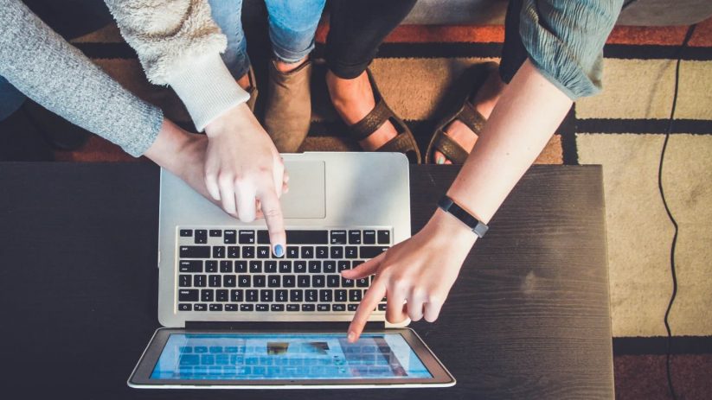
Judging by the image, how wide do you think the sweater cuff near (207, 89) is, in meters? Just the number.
0.075
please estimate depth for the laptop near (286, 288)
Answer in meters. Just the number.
0.700
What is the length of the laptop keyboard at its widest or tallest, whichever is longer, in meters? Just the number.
0.254
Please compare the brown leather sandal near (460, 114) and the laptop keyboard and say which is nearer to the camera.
laptop keyboard
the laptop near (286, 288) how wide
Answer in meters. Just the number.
0.320
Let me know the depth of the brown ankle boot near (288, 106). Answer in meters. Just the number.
1.049
